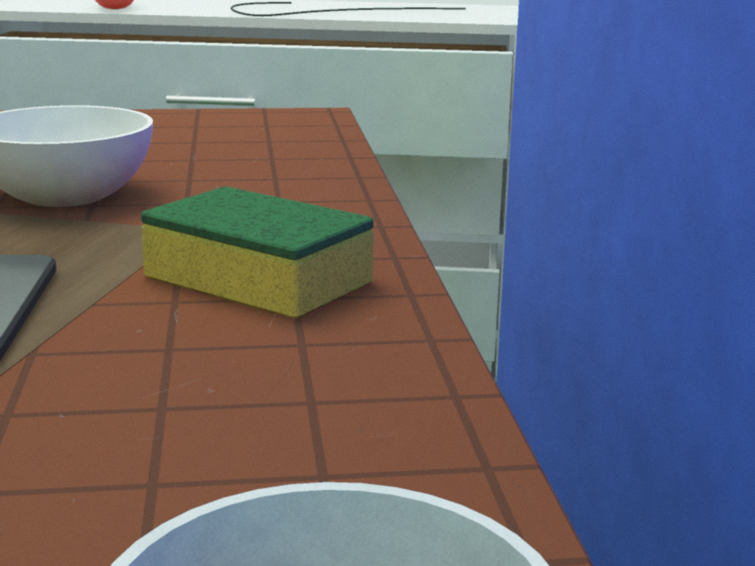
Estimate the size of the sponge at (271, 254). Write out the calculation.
True size ≈ 12.2 cm
Endpoints: (142, 227), (372, 275)
Size in pixels = √((372 - 142)² + (275 - 227)²) = 235 px
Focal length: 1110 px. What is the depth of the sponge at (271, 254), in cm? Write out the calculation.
Depth = focal length × true size / size in pixels = 1110 × 12.2 / 235 = 57.6 cm
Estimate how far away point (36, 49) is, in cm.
152.7
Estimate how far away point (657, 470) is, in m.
0.722
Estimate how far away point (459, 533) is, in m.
0.222
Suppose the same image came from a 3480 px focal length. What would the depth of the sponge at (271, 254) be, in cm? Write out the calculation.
Depth = focal length × true size / size in pixels = 3480 × 12.2 / 235 = 180.7 cm
